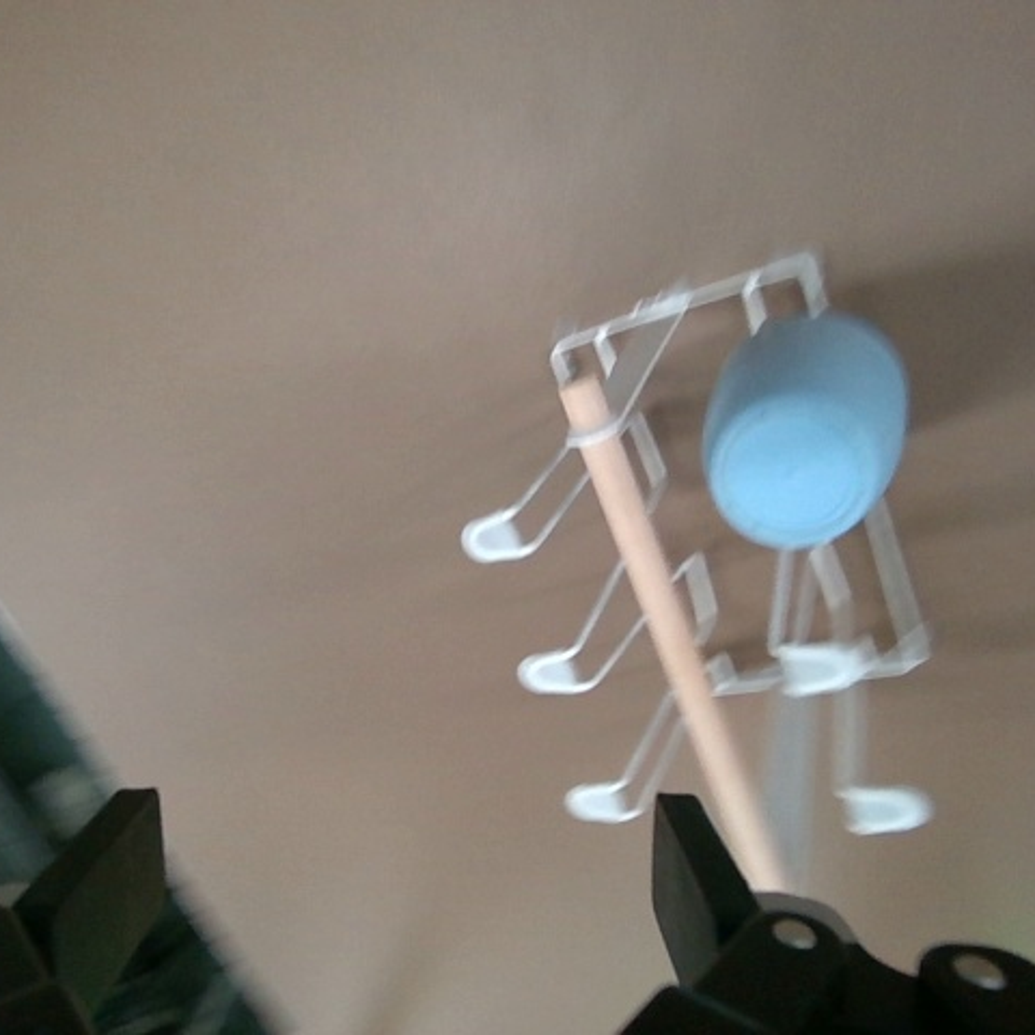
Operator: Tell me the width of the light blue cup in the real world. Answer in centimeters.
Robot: 6.5
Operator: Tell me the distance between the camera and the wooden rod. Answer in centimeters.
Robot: 27.2
